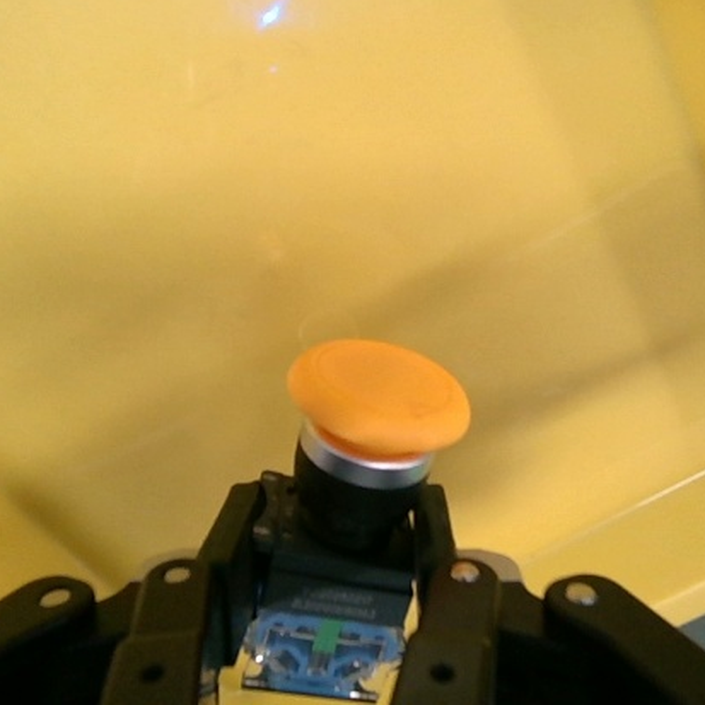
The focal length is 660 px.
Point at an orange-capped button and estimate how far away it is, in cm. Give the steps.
Pixel: (383, 402)
Opposite edges: (292, 399), (466, 399)
Size in pixels = 466 - 292 = 174 px
True size: about 3.7 cm
Distance from the camera = focal length * true size / size in pixels = 660 * 3.7 / 174 = 14.0 cm
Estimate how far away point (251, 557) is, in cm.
14.3
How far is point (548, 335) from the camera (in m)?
0.190
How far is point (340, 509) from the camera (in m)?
0.137
